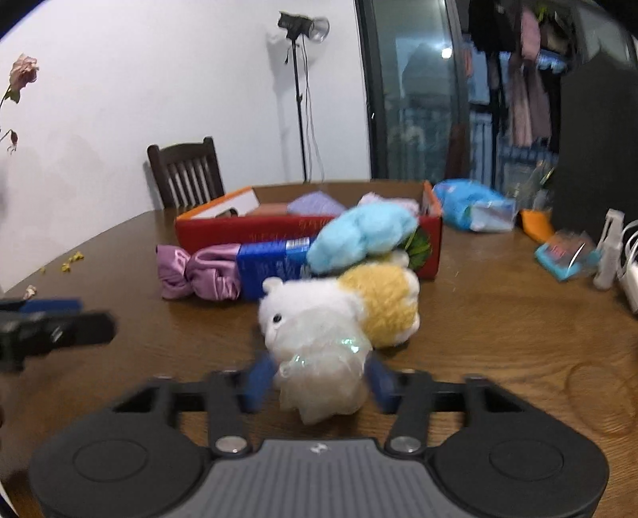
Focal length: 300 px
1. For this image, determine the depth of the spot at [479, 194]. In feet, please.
Approximately 1.4ft
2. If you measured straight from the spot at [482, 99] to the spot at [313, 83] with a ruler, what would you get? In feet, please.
Approximately 7.1ft
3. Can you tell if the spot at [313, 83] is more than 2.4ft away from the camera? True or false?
True
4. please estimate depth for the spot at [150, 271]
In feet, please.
Approximately 1.3ft
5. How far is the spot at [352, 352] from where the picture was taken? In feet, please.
Approximately 0.4ft
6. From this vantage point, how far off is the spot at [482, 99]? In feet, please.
Approximately 7.9ft
